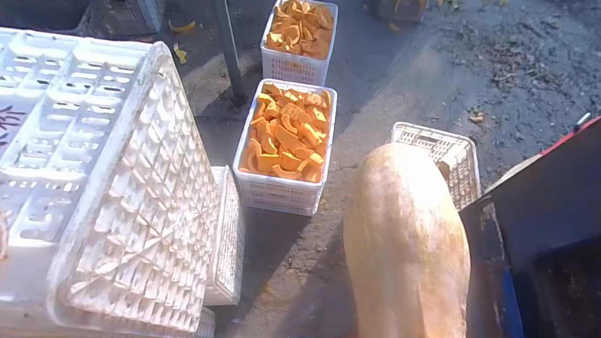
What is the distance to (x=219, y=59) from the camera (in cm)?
188.5

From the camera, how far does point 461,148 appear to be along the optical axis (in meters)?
1.367

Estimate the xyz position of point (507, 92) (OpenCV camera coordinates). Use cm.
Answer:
(133.5, -49.7, 196.5)

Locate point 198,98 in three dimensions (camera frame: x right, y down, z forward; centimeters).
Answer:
(-58.7, -40.2, 174.9)

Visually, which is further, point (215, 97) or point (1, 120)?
point (215, 97)

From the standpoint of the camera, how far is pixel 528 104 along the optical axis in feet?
6.383

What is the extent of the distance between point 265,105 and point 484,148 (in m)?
1.238

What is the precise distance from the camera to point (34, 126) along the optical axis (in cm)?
32.8

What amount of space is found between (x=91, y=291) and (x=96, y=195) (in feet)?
0.321

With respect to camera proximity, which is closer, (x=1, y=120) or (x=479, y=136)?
(x=1, y=120)

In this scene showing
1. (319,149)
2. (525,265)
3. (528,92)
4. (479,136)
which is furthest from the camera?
(528,92)

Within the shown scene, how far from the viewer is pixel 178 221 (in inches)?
20.18

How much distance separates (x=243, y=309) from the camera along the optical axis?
1.185m

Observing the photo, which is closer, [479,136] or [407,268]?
[407,268]

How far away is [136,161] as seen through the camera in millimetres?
355

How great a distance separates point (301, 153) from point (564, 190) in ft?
2.846

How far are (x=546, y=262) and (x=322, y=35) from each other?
1.486m

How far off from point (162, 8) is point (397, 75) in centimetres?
166.1

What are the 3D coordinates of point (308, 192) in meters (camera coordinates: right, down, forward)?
(0.032, 0.091, 1.193)

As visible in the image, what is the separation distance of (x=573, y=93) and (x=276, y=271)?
7.752 feet

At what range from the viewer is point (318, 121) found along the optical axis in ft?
4.311

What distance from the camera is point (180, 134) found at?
495 mm

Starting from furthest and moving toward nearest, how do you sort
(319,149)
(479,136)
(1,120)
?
(479,136) → (319,149) → (1,120)
